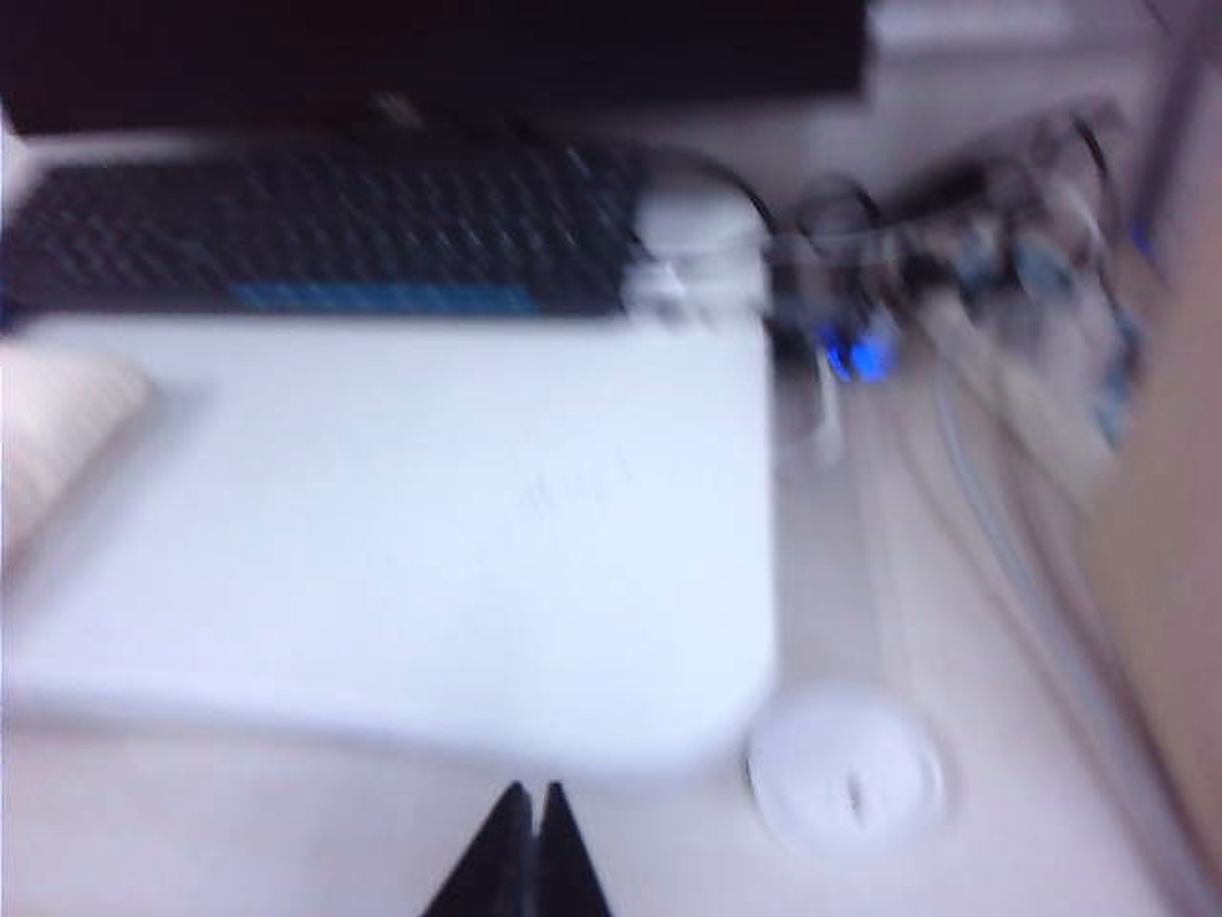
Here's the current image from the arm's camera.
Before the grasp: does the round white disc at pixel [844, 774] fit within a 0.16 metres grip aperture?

yes

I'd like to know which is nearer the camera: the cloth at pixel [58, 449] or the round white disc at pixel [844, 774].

round white disc

